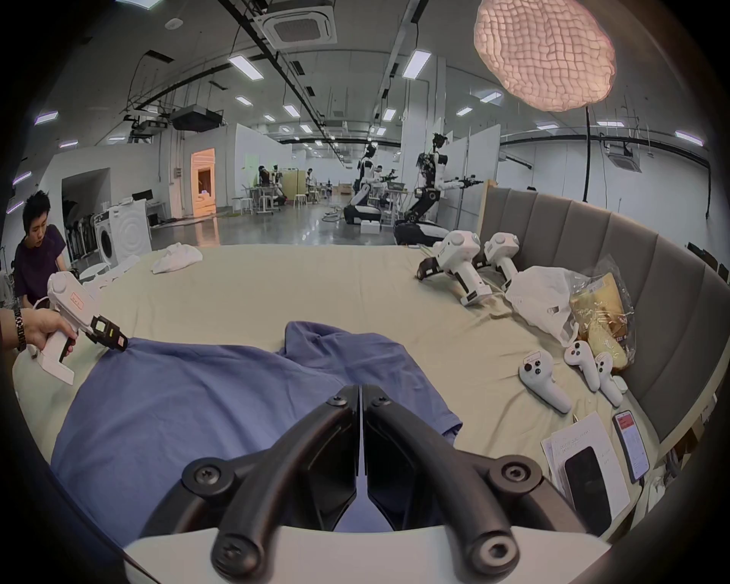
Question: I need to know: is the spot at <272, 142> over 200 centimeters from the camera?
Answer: Yes

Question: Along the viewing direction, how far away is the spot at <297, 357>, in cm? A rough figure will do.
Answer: 31

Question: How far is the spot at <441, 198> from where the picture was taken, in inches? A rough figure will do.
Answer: 147

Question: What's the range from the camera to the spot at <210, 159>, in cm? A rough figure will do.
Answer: 486

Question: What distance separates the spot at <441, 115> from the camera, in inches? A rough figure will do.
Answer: 166

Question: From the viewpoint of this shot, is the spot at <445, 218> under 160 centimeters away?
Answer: No

